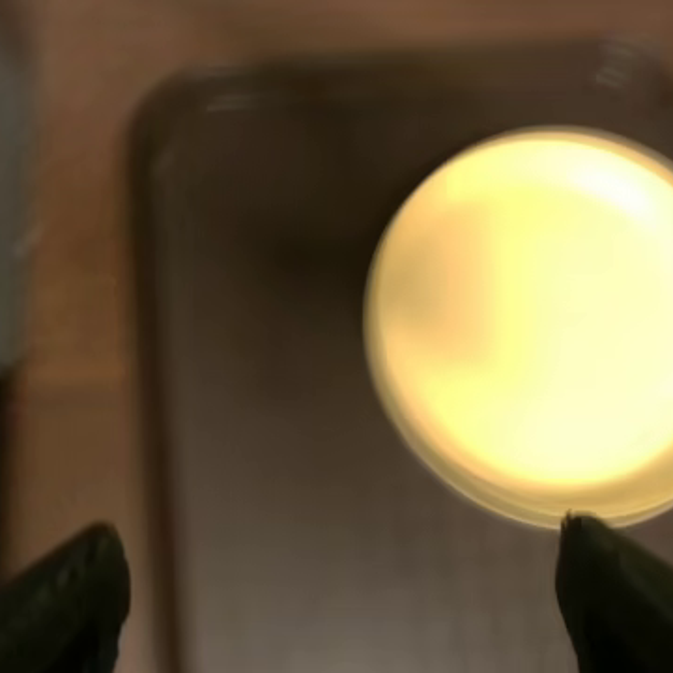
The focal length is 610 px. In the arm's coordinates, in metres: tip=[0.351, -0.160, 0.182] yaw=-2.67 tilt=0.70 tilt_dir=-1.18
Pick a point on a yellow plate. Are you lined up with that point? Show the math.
Yellow plate: at (565, 328)
Going straight down, the gripper lands at: (302, 509)
Gap right in the image ≈ 0.129 m
Gap up in the image ≈ 0.087 m
Image right, in the arm's axes = (cos(yaw), sin(yaw)) = (cos(-2.67), sin(-2.67)) = (-0.891, -0.454)
Image up, in the arm's axes = (-sin(yaw), cos(yaw)) = (0.454, -0.891)
Move = gap right * image right + gap up * image up = 0.129 * (-0.891, -0.454) + 0.087 * (0.454, -0.891) = (-0.075, -0.136) m
New position = tip + move = (0.351, -0.160) + (-0.075, -0.136) = (0.276, -0.296) m
Distance to move = sqrt((-0.075)^2 + (-0.136)^2) = 0.155 m
Lined up (within 0.02 m)? 0.155 >= 0.02, so no
